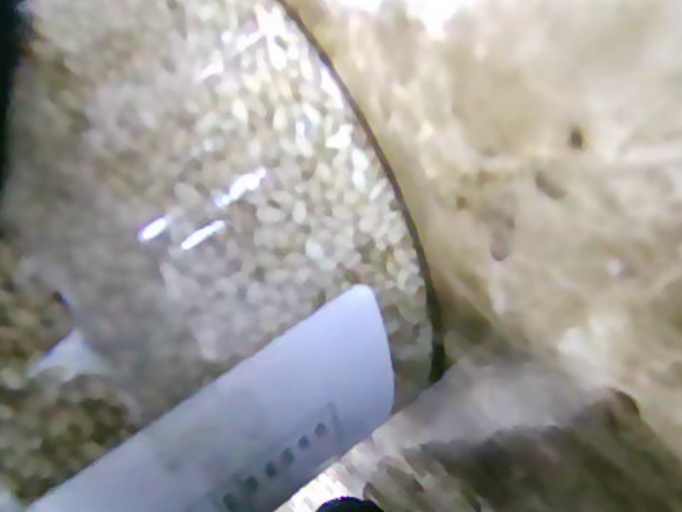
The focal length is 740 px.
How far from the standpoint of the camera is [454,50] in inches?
2.58

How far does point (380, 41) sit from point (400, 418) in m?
0.070

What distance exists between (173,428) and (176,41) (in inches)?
1.64

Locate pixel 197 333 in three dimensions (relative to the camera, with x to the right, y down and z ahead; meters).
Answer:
(-0.015, 0.008, 0.078)

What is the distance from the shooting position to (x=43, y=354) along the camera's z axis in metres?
0.072

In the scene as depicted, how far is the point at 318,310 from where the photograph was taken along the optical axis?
0.083 m

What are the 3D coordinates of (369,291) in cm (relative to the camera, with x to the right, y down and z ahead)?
(0.3, 0.4, 8.6)

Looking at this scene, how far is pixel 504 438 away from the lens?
0.097 m

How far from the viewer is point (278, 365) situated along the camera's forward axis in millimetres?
83

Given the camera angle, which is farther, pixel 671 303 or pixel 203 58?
pixel 203 58

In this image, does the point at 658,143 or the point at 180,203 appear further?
the point at 180,203

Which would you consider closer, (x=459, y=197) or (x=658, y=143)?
(x=658, y=143)

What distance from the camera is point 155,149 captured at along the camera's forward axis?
77mm

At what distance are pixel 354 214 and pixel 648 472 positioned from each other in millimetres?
41

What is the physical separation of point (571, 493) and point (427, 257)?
1.36 inches

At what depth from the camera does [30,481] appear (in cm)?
7.2

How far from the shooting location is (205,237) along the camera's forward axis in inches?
3.07

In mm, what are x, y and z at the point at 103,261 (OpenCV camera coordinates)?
(-24, 1, 75)

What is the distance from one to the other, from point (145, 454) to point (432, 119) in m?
0.046

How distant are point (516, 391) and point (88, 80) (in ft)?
0.194

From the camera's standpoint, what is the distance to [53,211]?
0.243 feet
